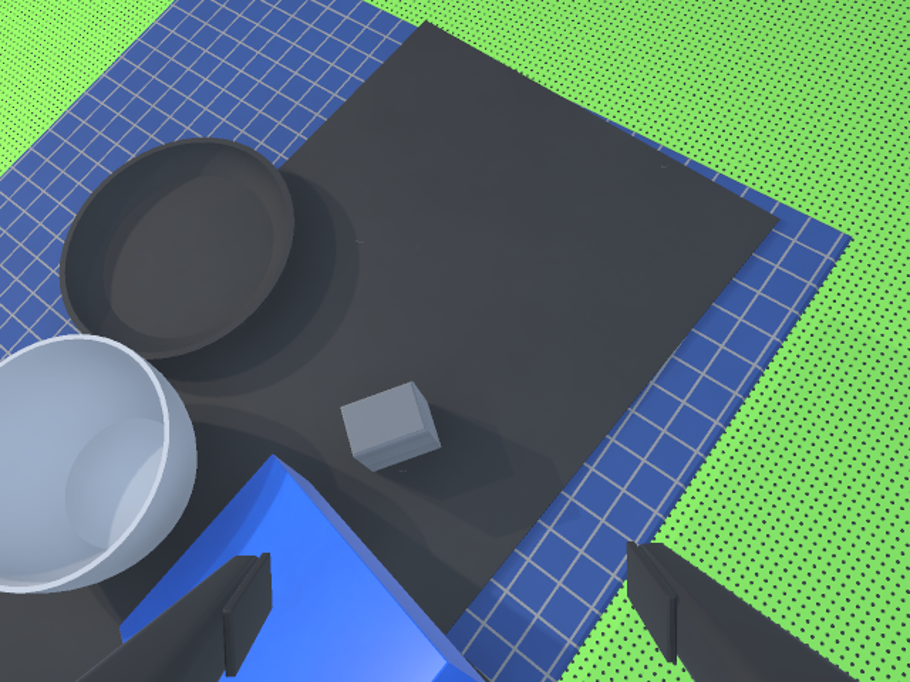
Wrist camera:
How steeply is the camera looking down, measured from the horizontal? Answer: 66°
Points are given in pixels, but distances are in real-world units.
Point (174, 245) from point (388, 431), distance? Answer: 212 millimeters
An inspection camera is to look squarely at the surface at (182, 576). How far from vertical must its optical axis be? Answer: 35°
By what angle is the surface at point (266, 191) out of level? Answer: 35°
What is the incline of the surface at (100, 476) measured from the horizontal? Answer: 0°
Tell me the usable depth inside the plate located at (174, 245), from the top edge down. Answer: 16 millimeters
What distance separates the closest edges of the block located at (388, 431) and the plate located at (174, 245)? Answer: 90 millimeters
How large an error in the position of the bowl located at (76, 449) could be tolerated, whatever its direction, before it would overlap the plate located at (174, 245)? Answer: 14 millimeters
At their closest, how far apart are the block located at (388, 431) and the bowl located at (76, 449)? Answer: 79 millimeters
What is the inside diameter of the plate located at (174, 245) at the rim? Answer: 148 millimeters
